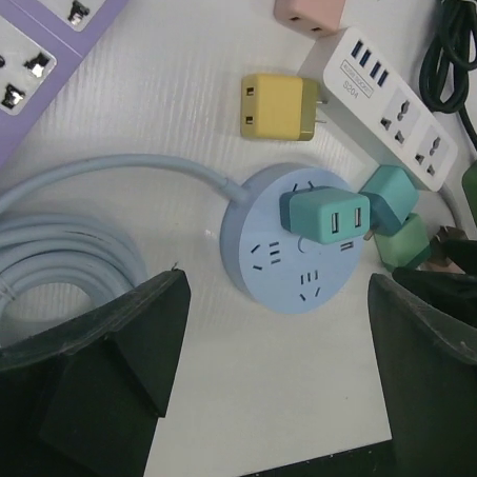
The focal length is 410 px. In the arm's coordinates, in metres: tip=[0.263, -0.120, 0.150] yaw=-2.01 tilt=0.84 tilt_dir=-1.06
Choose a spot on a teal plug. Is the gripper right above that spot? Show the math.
Teal plug: pixel (322, 214)
Where the gripper would land: (166, 215)
Error right in the image ≈ 0.070 m
Error up in the image ≈ 0.006 m
Image right, in the arm's axes = (cos(yaw), sin(yaw)) = (cos(-2.01), sin(-2.01)) = (-0.425, -0.905)
Image up, in the arm's axes = (-sin(yaw), cos(yaw)) = (0.905, -0.425)
Move = error right · image right + error up · image up = 0.070 · (-0.425, -0.905) + 0.006 · (0.905, -0.425) = (-0.024, -0.066) m
New position = tip + move = (0.263, -0.120) + (-0.024, -0.066) = (0.239, -0.186) m
Distance to move = √((-0.024)² + (-0.066)²) = 0.070 m
Lined up (within 0.02 m)? 0.070 ≥ 0.02, so no
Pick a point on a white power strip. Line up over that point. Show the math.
White power strip: pixel (370, 100)
Where the gripper would land: (166, 215)
Error right in the image ≈ 0.141 m
Error up in the image ≈ 0.075 m
Image right, in the arm's axes = (cos(yaw), sin(yaw)) = (cos(-2.01), sin(-2.01)) = (-0.425, -0.905)
Image up, in the arm's axes = (-sin(yaw), cos(yaw)) = (0.905, -0.425)
Move = error right · image right + error up · image up = 0.141 · (-0.425, -0.905) + 0.075 · (0.905, -0.425) = (0.008, -0.159) m
New position = tip + move = (0.263, -0.120) + (0.008, -0.159) = (0.271, -0.279) m
Distance to move = √(0.008² + (-0.159)²) = 0.159 m
Already lined up (within 0.02 m)? 0.159 ≥ 0.02, so no
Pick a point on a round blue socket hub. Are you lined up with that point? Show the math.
Round blue socket hub: pixel (292, 274)
Where the gripper would land: (166, 215)
Error right in the image ≈ 0.079 m
Error up in the image ≈ -0.045 m
Image right, in the arm's axes = (cos(yaw), sin(yaw)) = (cos(-2.01), sin(-2.01)) = (-0.425, -0.905)
Image up, in the arm's axes = (-sin(yaw), cos(yaw)) = (0.905, -0.425)
Move = error right · image right + error up · image up = 0.079 · (-0.425, -0.905) + (-0.045) · (0.905, -0.425) = (-0.074, -0.052) m
New position = tip + move = (0.263, -0.120) + (-0.074, -0.052) = (0.189, -0.172) m
Distance to move = √((-0.074)² + (-0.052)²) = 0.090 m
Lined up (within 0.02 m)? 0.090 ≥ 0.02, so no
